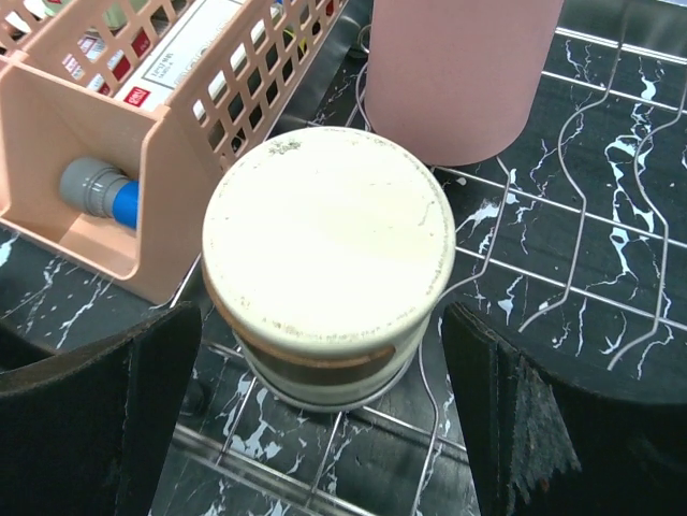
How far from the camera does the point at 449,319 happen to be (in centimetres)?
14.1

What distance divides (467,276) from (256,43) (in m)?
0.174

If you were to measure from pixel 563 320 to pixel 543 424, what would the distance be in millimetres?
172

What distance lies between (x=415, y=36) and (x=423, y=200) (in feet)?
0.296

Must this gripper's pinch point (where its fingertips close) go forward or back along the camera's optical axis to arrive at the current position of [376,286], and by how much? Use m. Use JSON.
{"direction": "back", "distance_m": 0.049}

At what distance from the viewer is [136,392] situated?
9.9 centimetres

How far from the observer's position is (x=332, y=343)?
9.5 centimetres

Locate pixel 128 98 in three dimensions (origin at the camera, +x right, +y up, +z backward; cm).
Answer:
(-12.7, 9.6, -24.6)

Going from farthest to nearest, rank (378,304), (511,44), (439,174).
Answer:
(439,174) > (511,44) > (378,304)

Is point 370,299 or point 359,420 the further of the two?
point 359,420

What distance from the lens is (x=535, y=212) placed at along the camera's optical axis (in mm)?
256

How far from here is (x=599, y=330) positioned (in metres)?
0.227

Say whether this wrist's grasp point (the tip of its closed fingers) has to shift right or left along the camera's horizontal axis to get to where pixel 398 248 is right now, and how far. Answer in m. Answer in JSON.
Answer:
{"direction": "right", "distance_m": 0.021}

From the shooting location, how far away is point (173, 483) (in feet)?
0.666

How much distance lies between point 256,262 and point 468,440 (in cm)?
8.0

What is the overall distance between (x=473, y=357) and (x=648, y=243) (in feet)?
0.648

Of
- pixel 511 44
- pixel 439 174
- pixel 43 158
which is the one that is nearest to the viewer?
pixel 511 44

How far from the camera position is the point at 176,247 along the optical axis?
22.3cm

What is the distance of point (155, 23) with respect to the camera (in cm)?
26.0

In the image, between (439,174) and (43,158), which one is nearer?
(43,158)

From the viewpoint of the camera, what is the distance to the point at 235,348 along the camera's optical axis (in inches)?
8.91

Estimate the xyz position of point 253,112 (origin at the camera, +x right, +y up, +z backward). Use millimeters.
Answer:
(-54, 89, -251)

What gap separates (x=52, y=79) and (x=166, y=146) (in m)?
0.061

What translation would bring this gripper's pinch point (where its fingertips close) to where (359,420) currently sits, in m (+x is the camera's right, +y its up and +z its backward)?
(0.016, -0.063, -0.063)

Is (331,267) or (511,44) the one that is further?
(511,44)

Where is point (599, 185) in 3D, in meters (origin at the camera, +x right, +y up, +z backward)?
(0.160, 0.048, -0.262)

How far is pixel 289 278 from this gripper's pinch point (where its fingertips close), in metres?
0.052
